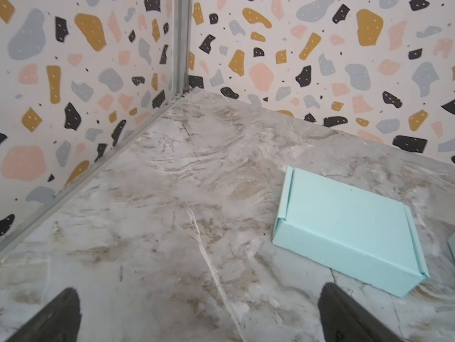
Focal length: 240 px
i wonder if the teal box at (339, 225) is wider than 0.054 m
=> yes
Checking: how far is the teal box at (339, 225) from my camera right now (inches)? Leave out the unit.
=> 11
